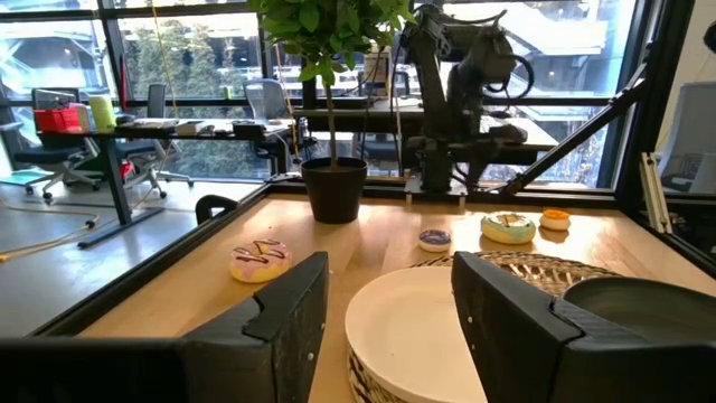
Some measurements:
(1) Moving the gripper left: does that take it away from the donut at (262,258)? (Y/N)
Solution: N
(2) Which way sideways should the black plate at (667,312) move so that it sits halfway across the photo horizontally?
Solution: left
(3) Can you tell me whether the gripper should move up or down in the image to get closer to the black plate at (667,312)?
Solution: down
